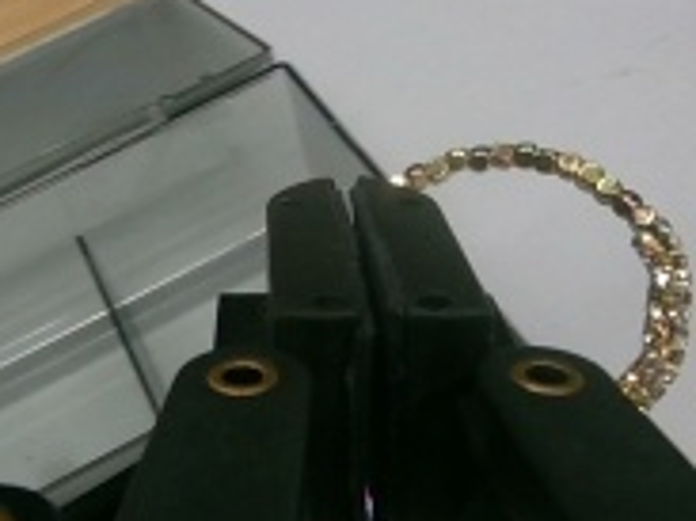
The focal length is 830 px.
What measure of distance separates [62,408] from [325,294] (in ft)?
0.447

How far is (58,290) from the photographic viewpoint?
0.216 m

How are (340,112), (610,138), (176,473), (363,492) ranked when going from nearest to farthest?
(176,473) < (363,492) < (610,138) < (340,112)

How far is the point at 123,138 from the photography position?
0.193 metres

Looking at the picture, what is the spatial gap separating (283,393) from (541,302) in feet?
0.450

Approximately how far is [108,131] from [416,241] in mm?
118

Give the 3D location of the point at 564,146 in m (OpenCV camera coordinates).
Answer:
(0.059, -0.031, 0.232)

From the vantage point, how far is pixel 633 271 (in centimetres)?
20.3

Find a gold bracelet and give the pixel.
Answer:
(621, 241)

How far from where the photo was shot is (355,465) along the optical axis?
87 millimetres

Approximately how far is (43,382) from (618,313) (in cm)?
14.2

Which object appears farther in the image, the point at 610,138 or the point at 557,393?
the point at 610,138

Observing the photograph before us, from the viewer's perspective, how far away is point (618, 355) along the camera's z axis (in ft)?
0.622

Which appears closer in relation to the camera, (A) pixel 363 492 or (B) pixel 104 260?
(A) pixel 363 492

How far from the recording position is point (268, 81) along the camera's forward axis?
19.6 cm

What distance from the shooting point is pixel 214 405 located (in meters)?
0.073

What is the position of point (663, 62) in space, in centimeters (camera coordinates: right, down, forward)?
(9.0, -5.6, 24.6)

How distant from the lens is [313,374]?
0.273ft
